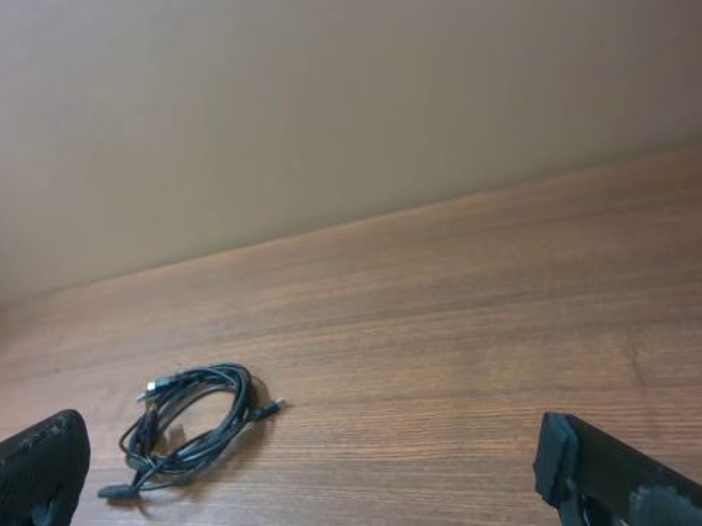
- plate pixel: not visible
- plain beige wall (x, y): x=296, y=117
